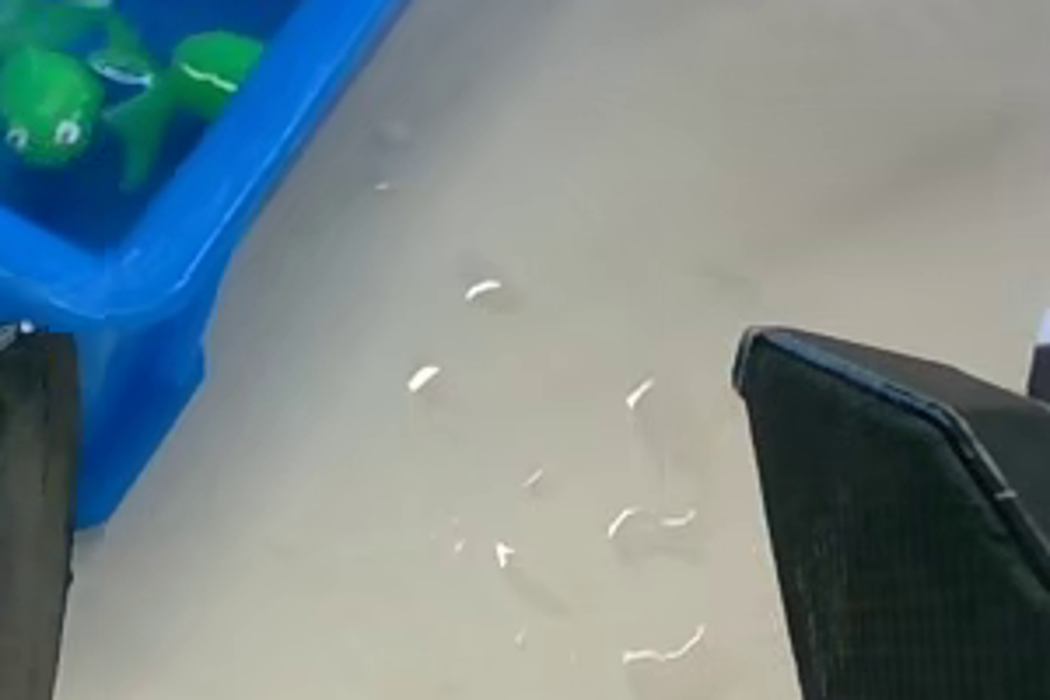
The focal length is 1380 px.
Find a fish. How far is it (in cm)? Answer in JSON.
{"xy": [82, 78], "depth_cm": 20.2}
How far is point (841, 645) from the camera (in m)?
0.08
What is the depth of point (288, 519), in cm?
19.8
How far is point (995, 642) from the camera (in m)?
0.06
